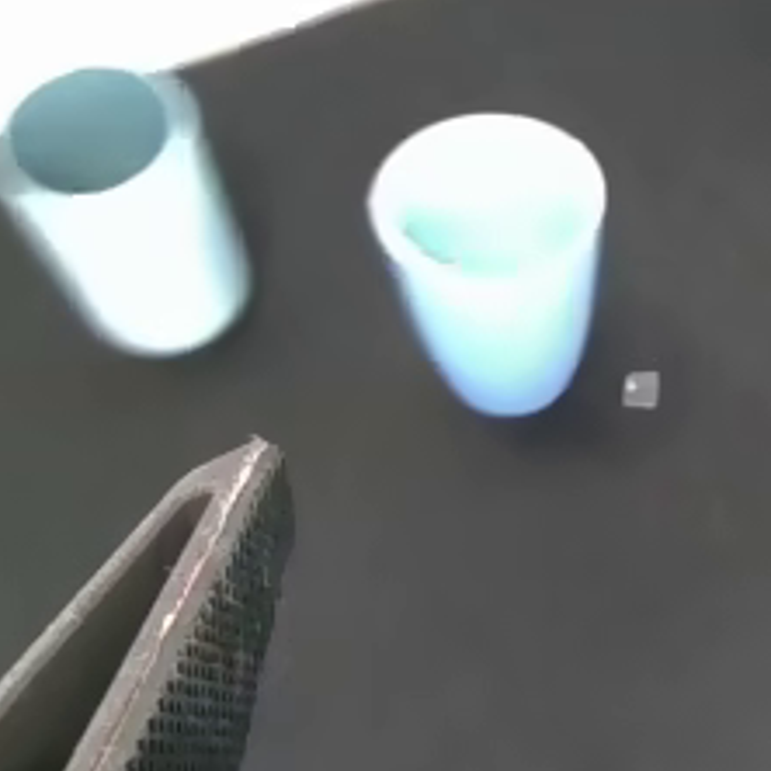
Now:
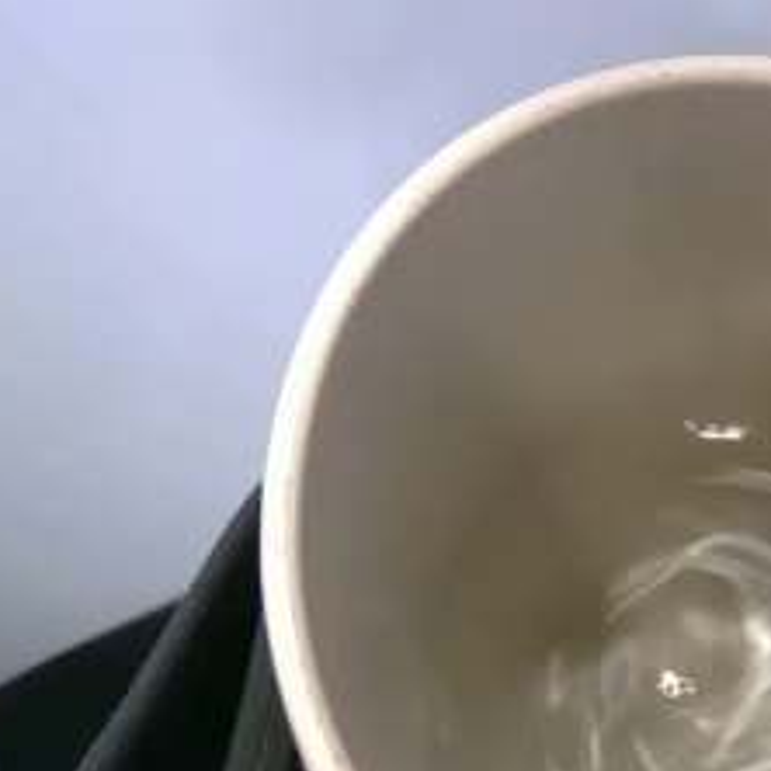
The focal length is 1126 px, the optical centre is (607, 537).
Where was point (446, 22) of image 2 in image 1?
out of view
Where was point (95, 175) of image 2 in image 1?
out of view
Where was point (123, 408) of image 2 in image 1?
out of view
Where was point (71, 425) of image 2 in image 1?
out of view
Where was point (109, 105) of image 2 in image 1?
out of view
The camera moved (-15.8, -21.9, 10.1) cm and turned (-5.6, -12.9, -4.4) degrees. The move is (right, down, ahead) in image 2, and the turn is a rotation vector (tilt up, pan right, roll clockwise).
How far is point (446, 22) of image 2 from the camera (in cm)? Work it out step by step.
Match in image 1: out of view, so can't triangulate
Estimated depth ≈ 32.3 cm
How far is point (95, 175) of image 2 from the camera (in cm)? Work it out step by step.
Match in image 1: out of view, so can't triangulate
Estimated depth ≈ 31.3 cm
